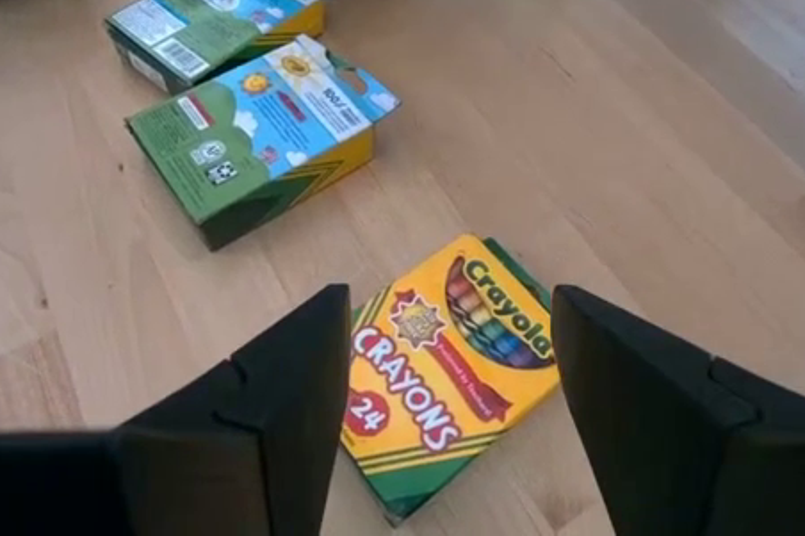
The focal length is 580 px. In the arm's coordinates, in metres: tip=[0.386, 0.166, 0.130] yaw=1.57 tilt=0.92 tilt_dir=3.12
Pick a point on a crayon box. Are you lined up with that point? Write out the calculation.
Crayon box: pixel (444, 367)
Where the gripper would land, going straight down: (424, 438)
Gap right in the image ≈ 0.008 m
Gap up in the image ≈ 0.026 m
Image right, in the arm's axes = (cos(yaw), sin(yaw)) = (cos(1.57), sin(1.57)) = (0.001, 1.000)
Image up, in the arm's axes = (-sin(yaw), cos(yaw)) = (-1.000, 0.001)
Move = gap right × image right + gap up × image up = 0.008 × (0.001, 1.000) + 0.026 × (-1.000, 0.001) = (-0.026, 0.008) m
Goal = tip + move = (0.386, 0.166) + (-0.026, 0.008) = (0.360, 0.174) m
Length of the move = √((-0.026)² + 0.008²) = 0.027 m
Lined up (within 0.02 m)? 0.027 ≥ 0.02, so no
